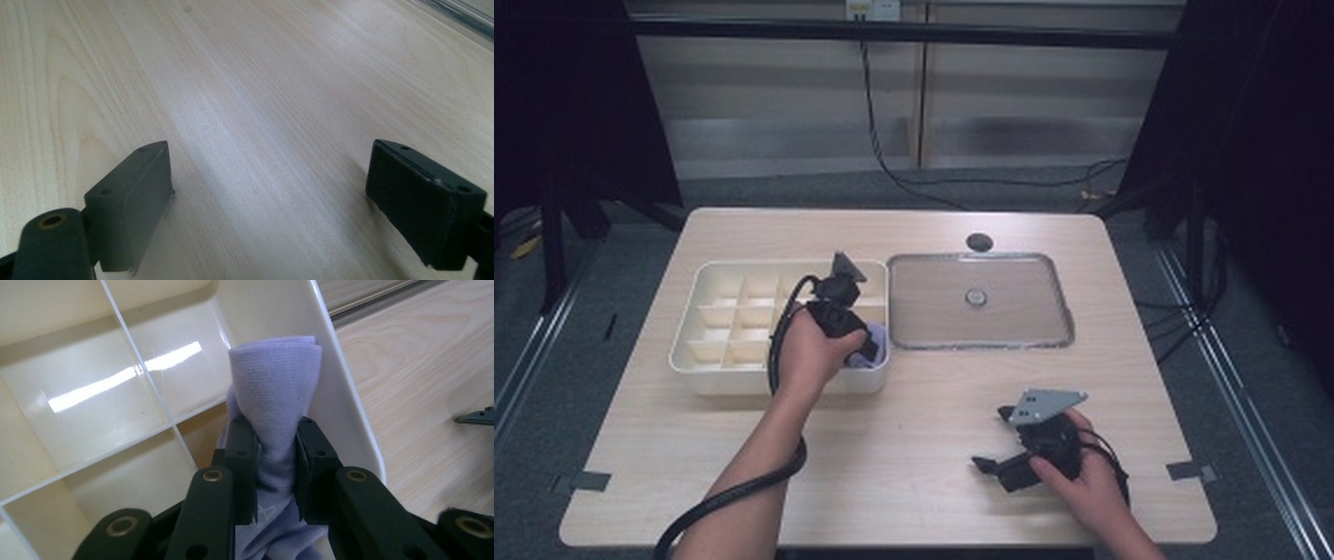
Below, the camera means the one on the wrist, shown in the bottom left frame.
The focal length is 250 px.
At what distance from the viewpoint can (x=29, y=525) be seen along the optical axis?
8.4 centimetres

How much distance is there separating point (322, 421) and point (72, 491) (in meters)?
0.12

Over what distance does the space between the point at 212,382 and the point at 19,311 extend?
0.09 m

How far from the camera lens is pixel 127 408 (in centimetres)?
13.0

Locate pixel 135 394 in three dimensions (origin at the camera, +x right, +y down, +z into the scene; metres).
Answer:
(-0.058, -0.013, 0.132)

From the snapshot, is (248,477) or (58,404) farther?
(58,404)

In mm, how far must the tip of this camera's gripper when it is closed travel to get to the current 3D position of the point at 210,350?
65

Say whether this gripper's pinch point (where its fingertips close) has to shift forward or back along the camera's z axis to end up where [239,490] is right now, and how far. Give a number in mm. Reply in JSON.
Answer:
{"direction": "back", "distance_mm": 35}

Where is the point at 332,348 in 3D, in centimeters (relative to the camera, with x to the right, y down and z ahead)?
(2.9, -2.5, 8.6)

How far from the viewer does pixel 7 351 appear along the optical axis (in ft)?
0.37

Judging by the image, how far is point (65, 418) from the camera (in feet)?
0.40

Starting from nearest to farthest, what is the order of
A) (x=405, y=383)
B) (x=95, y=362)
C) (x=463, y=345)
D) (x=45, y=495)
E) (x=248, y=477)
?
(x=248, y=477)
(x=45, y=495)
(x=95, y=362)
(x=405, y=383)
(x=463, y=345)

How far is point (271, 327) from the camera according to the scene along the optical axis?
11.4 cm

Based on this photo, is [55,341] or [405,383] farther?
[405,383]

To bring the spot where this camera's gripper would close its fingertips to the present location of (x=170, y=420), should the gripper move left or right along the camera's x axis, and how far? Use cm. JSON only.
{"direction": "left", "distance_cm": 4.9}

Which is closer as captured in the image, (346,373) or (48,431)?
(346,373)

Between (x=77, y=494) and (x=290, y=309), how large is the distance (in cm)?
13.0

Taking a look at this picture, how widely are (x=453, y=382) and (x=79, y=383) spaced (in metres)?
0.28

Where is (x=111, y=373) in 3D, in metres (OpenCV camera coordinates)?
(-0.069, -0.023, 0.128)

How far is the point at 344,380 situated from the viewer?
88mm

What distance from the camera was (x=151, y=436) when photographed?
0.441ft

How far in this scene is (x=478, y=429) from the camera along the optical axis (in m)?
0.24

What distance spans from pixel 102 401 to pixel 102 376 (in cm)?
1.2

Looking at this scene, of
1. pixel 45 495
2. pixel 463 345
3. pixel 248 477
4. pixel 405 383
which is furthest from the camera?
pixel 463 345

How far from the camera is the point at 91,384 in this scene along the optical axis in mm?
125

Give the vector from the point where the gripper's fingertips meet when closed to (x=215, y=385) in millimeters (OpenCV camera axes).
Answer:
(-28, -28, 33)

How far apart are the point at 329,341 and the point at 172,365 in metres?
0.09
